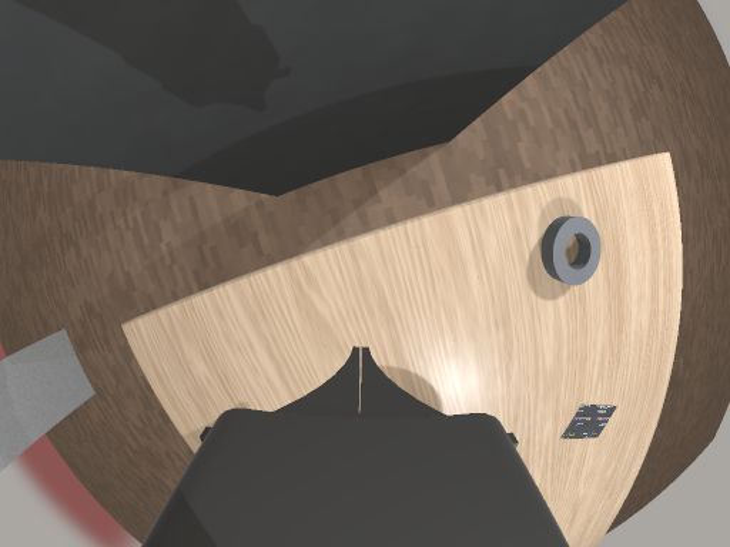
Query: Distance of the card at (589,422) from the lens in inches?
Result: roughly 10.3 inches
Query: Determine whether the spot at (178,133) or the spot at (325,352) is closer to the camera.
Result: the spot at (325,352)
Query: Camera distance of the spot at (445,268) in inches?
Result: roughly 8.9 inches
